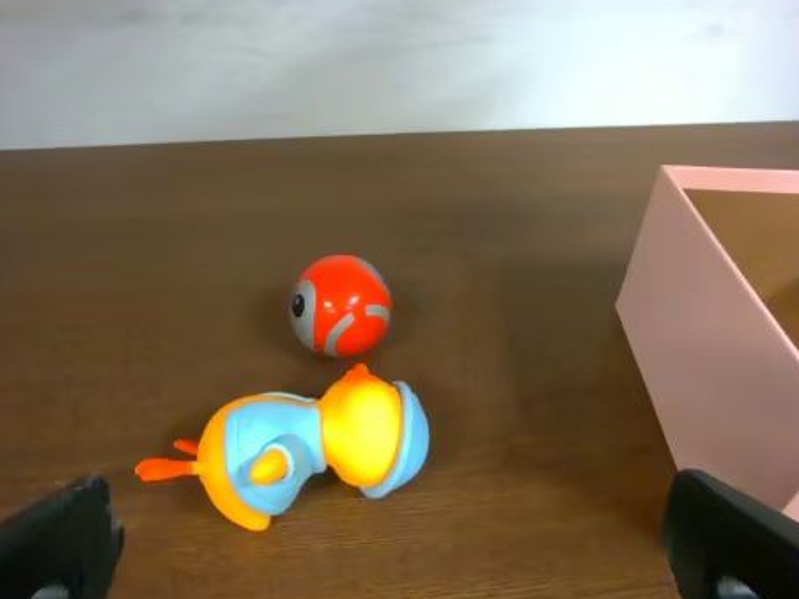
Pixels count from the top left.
If the orange-and-blue duck toy were nudged toward the picture's centre line, which way would it travel, right or left?
=> Right
With sorted(objs, key=lambda o: -o.x), would the orange-and-blue duck toy appear after or before a detection at the image's centre column?
=> After
